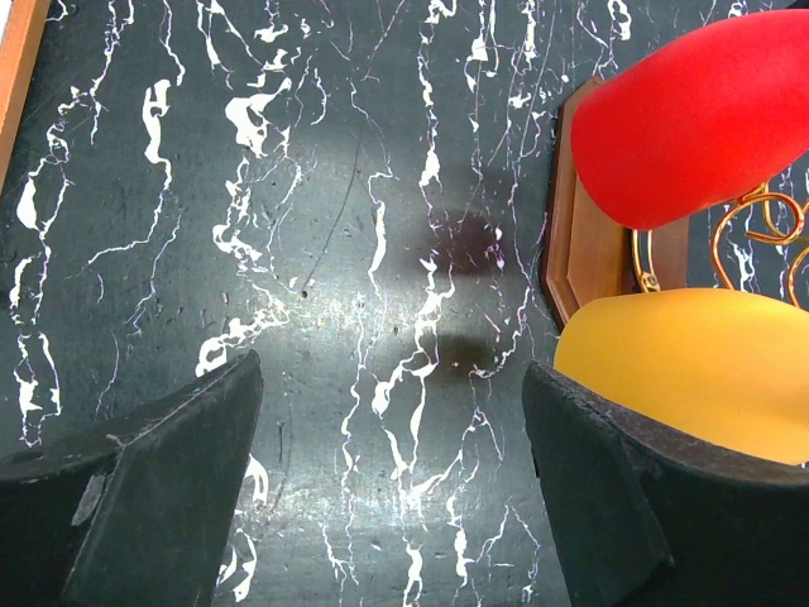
Question: How far must I push the gripper forward so the fingertips line up with the red cup? (in centimetres) A rough figure will do.
Answer: 11 cm

Question: Sideways distance, fingertips to the red cup? (in centimetres) A rough figure will do.
Answer: right: 13 cm

